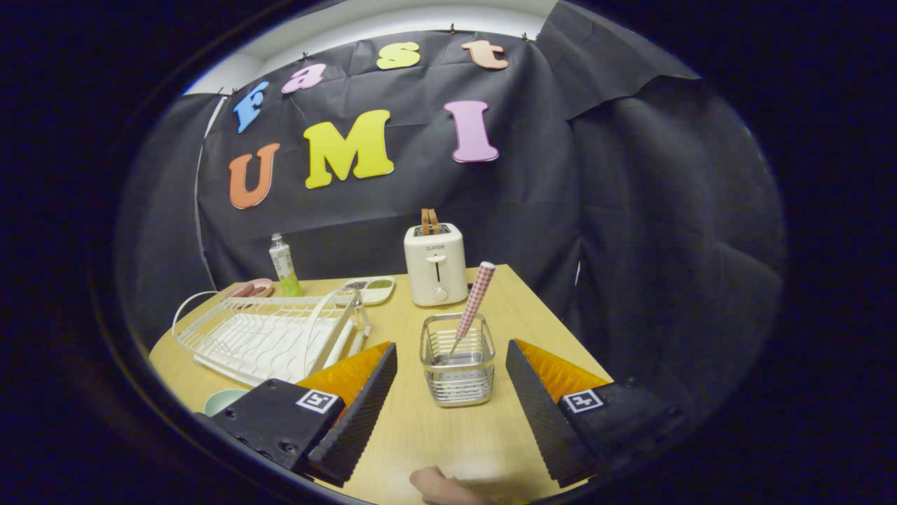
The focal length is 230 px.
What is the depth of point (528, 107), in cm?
67.1
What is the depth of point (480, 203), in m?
0.760
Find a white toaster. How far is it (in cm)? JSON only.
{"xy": [434, 251], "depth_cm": 43.3}
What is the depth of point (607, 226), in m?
0.635
